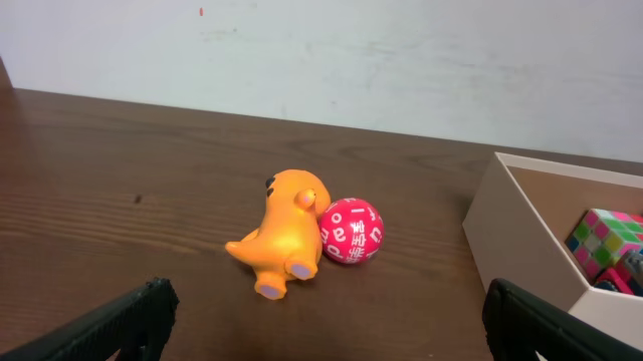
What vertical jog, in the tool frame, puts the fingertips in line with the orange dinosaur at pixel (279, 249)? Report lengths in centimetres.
down 8.6
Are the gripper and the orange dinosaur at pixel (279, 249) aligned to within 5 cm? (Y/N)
N
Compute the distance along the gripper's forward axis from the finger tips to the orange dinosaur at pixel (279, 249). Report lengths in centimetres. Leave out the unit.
13.4
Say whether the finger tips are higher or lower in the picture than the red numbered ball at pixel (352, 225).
lower
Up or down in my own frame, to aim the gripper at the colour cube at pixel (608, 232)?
down
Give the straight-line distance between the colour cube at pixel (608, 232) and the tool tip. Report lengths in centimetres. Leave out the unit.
37.6
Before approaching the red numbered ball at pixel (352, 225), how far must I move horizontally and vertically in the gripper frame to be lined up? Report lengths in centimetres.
right 2.5 / down 9.1
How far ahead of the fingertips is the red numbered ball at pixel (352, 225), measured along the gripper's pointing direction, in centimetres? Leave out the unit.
17.4
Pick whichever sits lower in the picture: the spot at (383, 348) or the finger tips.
the spot at (383, 348)
